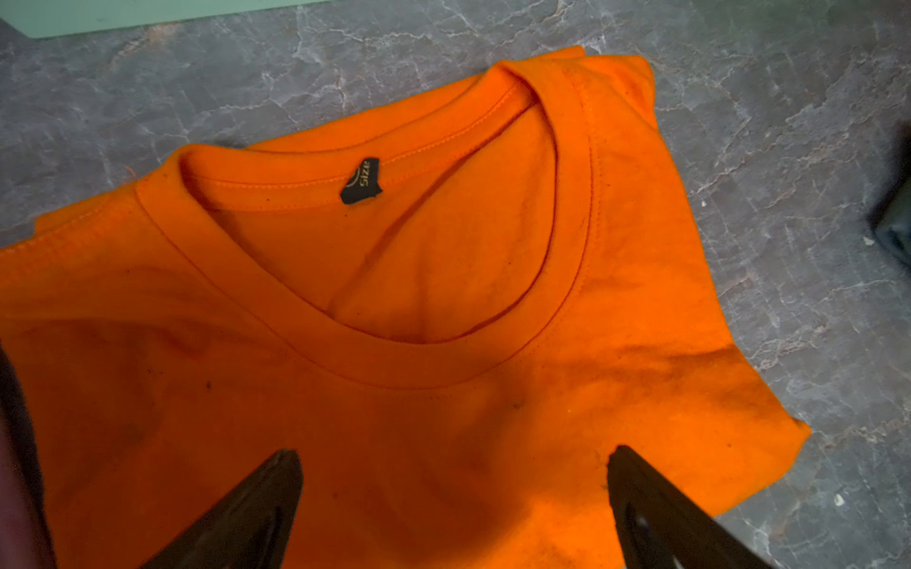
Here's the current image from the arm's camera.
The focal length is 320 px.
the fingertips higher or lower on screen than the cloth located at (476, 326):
lower
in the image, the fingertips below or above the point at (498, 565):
above
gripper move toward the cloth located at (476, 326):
right 1.0 cm, then up 1.1 cm, then forward 5.0 cm
